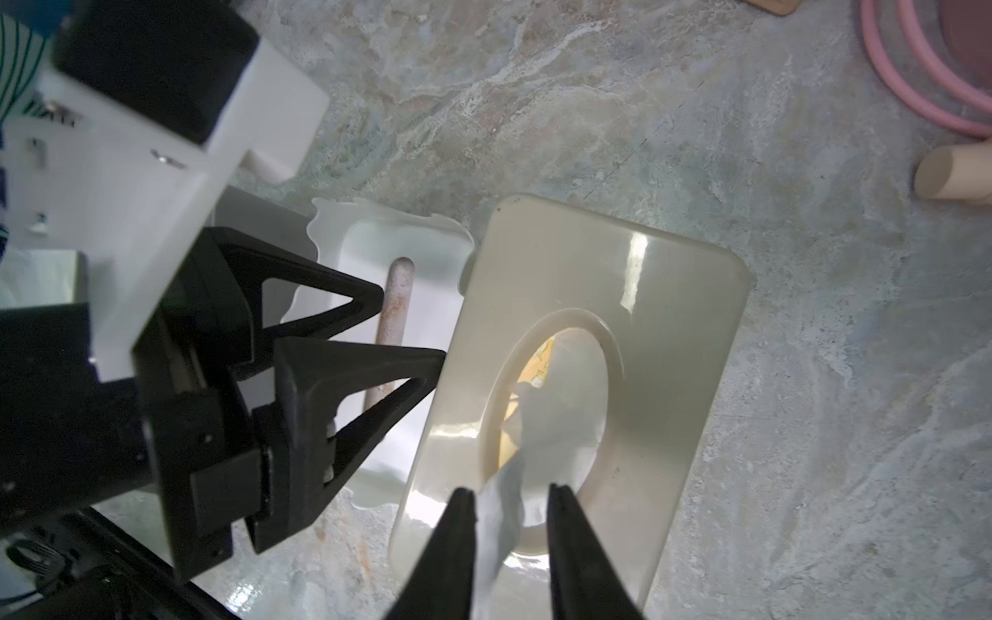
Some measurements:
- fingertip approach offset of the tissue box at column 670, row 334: 5.9 cm
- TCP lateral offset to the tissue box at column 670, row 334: right 6.6 cm
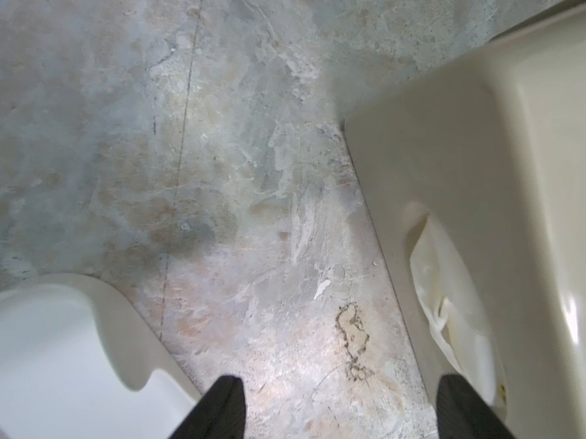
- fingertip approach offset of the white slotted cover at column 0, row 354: 2.2 cm
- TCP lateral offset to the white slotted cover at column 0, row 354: left 12.3 cm
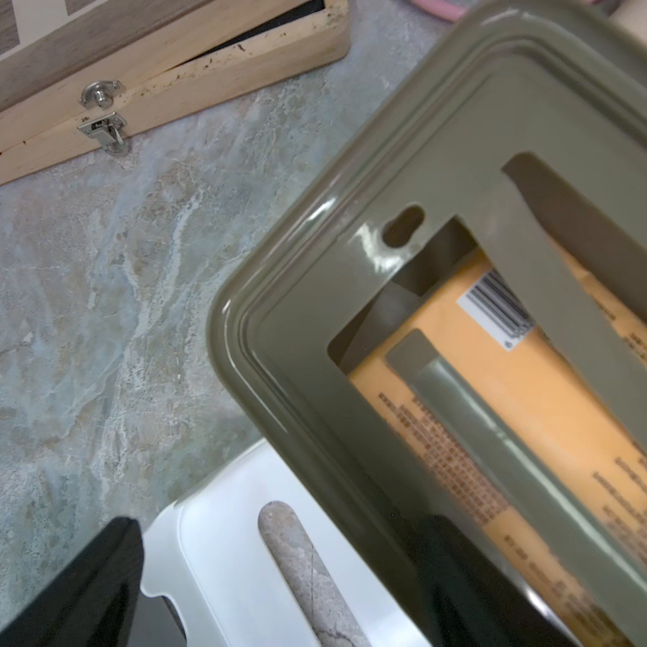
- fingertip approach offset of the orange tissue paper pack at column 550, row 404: 0.7 cm
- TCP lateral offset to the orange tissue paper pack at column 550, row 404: right 6.5 cm
